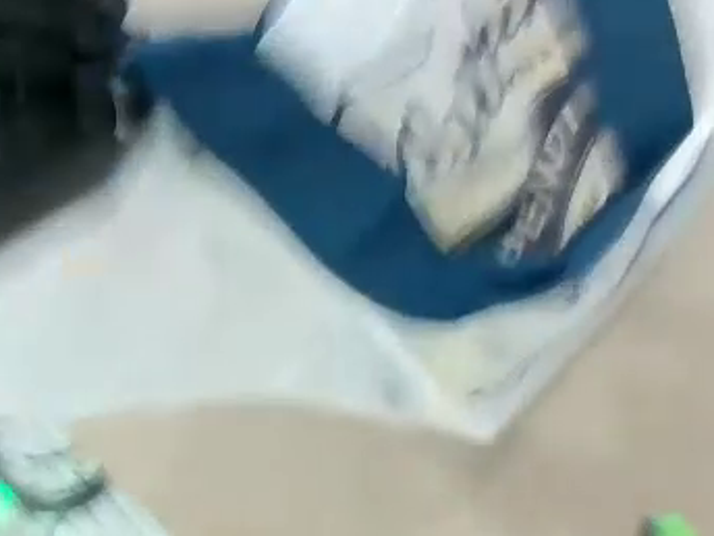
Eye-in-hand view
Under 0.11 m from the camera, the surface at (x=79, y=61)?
nope
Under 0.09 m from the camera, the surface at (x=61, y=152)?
nope
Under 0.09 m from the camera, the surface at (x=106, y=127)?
nope
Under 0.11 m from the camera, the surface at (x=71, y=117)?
nope
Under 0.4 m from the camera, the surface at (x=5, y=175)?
yep
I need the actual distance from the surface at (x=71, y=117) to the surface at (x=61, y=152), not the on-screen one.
11 mm
